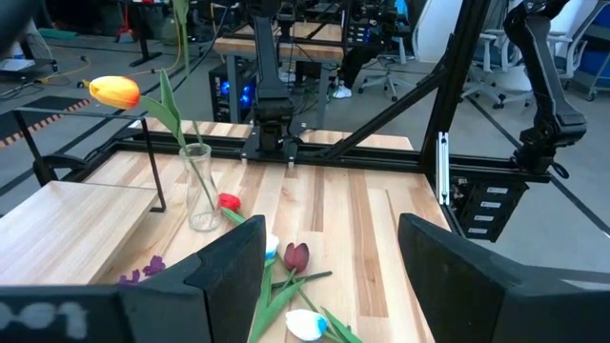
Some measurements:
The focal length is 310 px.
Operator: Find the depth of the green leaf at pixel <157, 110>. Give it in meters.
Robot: 0.37 meters
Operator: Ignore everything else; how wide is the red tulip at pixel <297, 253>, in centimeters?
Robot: 3 centimeters
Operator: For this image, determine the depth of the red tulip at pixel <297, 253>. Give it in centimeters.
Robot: 45 centimeters
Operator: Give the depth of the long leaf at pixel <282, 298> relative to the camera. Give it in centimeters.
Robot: 40 centimeters
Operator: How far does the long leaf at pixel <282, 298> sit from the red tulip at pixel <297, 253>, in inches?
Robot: 3 inches
